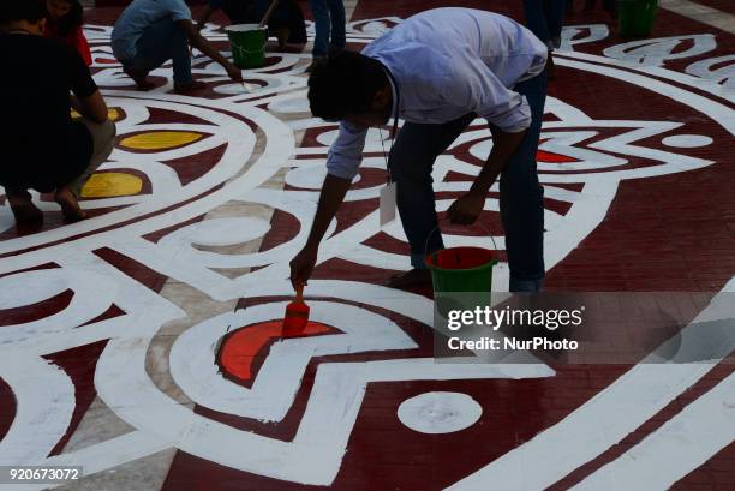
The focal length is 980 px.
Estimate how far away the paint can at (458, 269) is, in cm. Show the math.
Opposite edges: (428, 262), (496, 262)
True span ≈ 24.6 cm
Span in pixels = 496 − 428 = 68 px
Distance from the camera = focal length × true span ÷ span in pixels = 980 × 24.6 ÷ 68 = 354.5 cm
